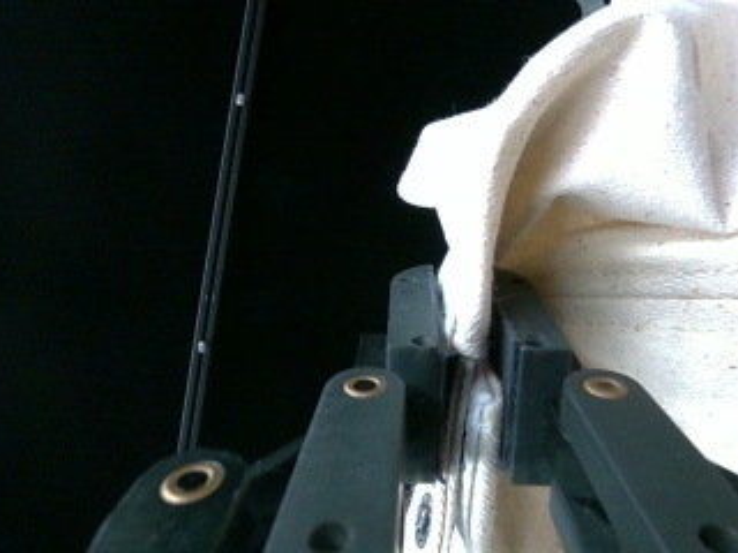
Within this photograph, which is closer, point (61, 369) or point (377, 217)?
point (61, 369)

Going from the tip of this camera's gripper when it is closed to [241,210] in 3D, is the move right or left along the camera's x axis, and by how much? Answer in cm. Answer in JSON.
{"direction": "left", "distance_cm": 31.2}

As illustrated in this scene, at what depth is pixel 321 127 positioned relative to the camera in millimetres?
1250

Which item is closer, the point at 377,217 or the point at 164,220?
the point at 164,220

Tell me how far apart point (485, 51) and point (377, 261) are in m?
0.682

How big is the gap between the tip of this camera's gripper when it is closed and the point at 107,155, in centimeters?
117.5

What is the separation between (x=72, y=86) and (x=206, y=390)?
70.2 cm

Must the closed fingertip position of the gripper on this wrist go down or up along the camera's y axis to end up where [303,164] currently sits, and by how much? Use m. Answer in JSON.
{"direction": "up", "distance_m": 0.278}

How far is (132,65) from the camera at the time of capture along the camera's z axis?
3.657ft

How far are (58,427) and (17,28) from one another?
2.650 feet

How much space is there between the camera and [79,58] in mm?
1084

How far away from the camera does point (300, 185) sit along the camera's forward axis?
123.7cm

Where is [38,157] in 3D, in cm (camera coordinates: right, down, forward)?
(-66.2, -24.0, 106.7)

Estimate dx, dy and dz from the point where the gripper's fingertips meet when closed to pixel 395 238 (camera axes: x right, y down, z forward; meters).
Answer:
(0.054, -0.107, 1.210)

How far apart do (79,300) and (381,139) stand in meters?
0.782

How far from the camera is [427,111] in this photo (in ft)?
4.408

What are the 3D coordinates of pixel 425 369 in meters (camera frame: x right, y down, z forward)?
(0.009, 0.015, 0.078)

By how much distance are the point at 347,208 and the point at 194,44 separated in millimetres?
496

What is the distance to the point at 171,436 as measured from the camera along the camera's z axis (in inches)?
46.18

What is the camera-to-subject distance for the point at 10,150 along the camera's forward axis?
105.1 cm

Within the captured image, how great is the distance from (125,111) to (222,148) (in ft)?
0.669

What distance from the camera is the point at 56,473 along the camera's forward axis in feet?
3.633

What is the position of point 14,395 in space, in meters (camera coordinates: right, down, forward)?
(-0.710, 0.240, 1.073)

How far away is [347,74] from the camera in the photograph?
4.155 feet

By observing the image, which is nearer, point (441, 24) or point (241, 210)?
point (241, 210)
